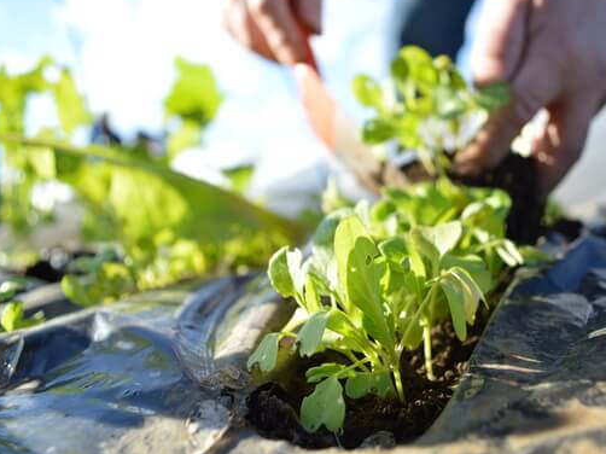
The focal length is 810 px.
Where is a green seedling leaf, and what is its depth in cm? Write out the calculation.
Location: (369, 289)
Opposite edges: (357, 237), (385, 348)
Size in pixels = √((385 − 357)² + (348 − 237)²) = 114 px
Actual size ≈ 4.6 cm
Distance from the camera = focal length × actual size / size in pixels = 810 × 4.6 / 114 = 32.7 cm
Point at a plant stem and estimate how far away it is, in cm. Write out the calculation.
Location: (427, 351)
Opposite edges: (426, 324), (431, 380)
Size in pixels = √((431 − 426)² + (380 − 324)²) = 56 px
Actual size ≈ 2.6 cm
Distance from the camera = focal length × actual size / size in pixels = 810 × 2.6 / 56 = 37.6 cm
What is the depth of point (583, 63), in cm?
55.0
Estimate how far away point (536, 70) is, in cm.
54.3
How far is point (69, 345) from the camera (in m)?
0.411
